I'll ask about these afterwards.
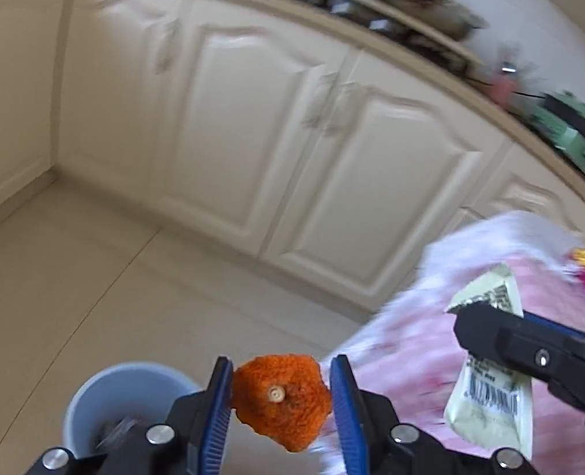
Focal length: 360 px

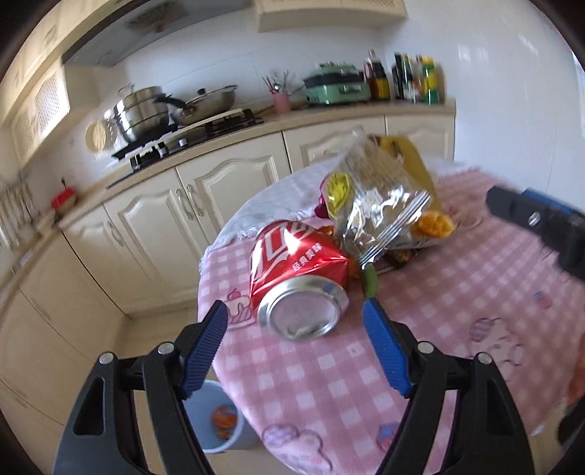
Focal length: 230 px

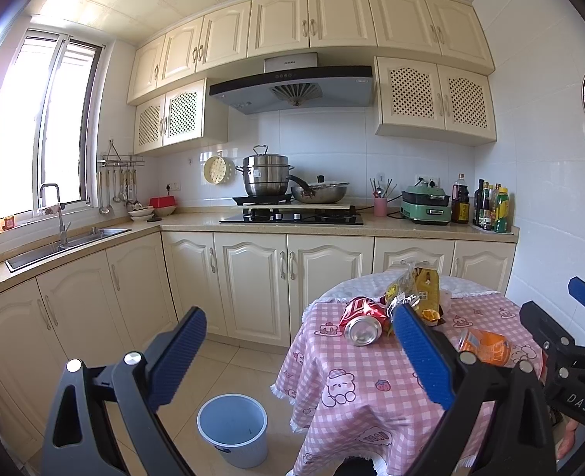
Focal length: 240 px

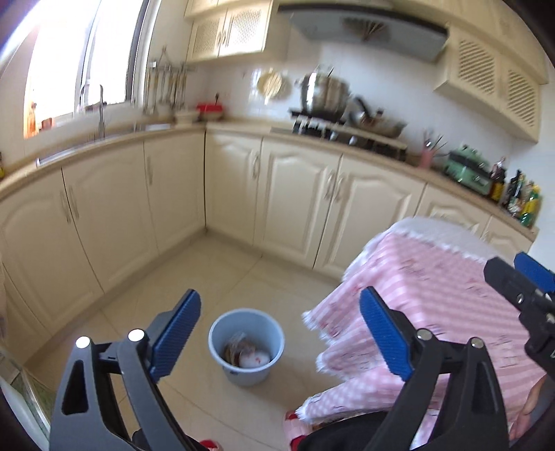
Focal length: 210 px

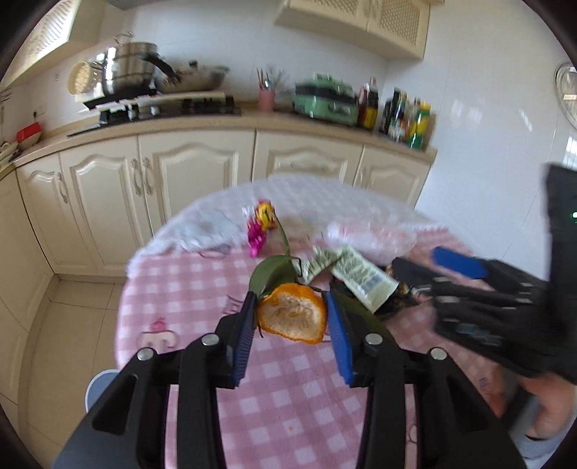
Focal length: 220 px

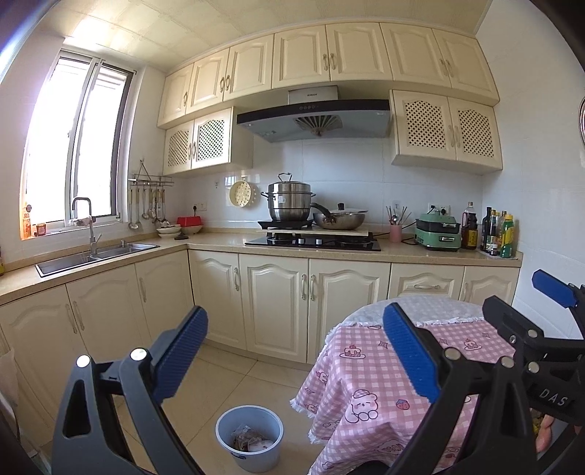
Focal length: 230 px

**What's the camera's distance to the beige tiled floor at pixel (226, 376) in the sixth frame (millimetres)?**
1186 millimetres

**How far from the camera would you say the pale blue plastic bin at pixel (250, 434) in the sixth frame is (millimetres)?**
666 millimetres

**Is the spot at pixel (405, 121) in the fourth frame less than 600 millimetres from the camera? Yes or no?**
no

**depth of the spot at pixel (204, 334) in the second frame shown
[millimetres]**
84 millimetres

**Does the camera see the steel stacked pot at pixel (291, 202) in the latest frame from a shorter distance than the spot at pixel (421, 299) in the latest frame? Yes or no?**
no

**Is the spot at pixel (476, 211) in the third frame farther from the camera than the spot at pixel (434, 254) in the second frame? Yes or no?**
yes

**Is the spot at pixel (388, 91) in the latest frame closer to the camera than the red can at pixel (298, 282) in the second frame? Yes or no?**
no

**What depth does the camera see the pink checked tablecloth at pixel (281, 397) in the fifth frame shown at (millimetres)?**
131 millimetres

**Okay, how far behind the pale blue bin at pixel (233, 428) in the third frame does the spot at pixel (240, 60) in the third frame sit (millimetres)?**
410 millimetres

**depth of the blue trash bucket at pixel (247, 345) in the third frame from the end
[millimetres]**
744 millimetres

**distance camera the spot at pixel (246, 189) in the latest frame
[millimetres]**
1776 millimetres

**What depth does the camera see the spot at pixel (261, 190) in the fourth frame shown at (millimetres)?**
1157 millimetres

